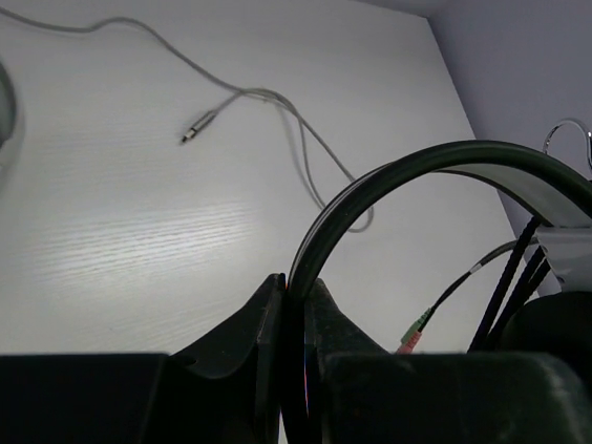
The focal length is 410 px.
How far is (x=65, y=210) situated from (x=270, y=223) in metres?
0.20

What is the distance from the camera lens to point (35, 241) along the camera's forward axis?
33.5 centimetres

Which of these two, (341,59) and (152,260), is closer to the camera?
(152,260)

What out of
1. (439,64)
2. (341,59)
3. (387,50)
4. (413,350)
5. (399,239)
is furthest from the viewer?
(439,64)

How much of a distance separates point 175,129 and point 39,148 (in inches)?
4.96

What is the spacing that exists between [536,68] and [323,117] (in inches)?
16.10

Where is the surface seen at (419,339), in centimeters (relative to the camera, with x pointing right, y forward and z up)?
(16.1, 52.3, -15.3)

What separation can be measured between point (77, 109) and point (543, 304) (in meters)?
0.40

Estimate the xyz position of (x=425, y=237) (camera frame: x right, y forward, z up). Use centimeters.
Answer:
(19.0, 59.6, -2.3)

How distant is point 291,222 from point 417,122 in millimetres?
333

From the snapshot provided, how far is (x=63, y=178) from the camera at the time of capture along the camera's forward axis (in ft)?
1.19

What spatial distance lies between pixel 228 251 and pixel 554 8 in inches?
25.77

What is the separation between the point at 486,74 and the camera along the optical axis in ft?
2.48

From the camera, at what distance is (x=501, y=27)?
723mm

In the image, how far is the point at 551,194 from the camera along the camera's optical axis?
14.3cm

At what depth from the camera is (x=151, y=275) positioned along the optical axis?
37.4 cm

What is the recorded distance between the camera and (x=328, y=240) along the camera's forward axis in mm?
119

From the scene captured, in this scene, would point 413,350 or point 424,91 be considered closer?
point 413,350

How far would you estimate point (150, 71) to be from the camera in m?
0.44

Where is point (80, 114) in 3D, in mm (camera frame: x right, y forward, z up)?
(-198, 387, 98)

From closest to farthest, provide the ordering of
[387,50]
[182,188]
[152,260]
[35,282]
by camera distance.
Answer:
[35,282] < [152,260] < [182,188] < [387,50]

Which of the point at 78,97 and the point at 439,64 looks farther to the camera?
the point at 439,64

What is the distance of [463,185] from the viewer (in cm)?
69.5
